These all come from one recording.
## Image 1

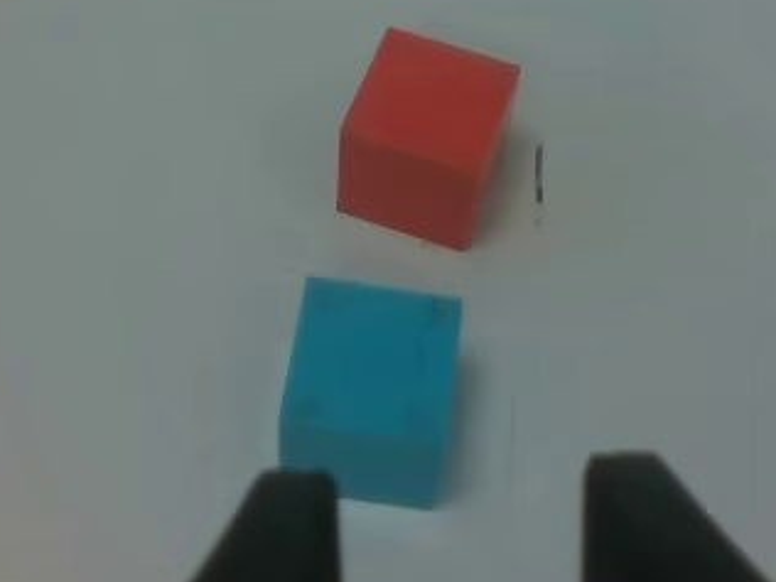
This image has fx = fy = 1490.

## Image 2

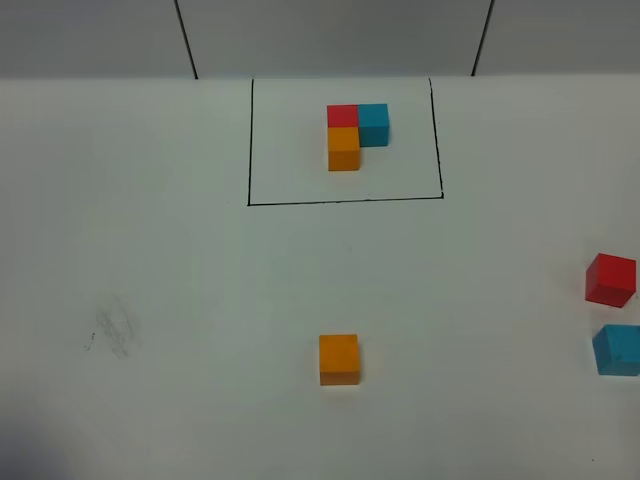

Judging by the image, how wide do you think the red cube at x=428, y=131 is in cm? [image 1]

4.2 cm

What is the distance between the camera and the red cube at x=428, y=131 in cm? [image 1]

40.1 cm

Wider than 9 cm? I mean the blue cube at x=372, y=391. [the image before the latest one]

no

